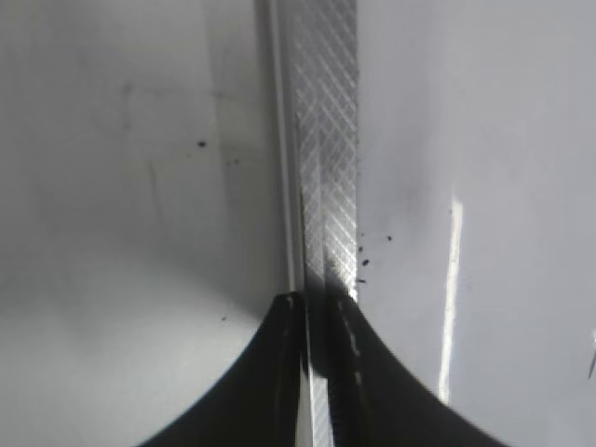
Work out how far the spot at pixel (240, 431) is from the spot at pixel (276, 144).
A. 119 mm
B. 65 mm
B

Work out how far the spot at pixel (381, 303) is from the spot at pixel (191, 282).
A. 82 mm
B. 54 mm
B

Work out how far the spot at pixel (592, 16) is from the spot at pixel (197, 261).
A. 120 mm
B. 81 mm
A

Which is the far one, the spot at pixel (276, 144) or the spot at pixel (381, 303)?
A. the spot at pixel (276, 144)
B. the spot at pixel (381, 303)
B

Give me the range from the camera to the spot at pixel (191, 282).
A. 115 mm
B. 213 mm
A

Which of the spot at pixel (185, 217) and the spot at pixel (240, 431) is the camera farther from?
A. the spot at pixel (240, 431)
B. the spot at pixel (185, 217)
B

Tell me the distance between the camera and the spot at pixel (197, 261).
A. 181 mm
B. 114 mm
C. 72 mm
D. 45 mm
B

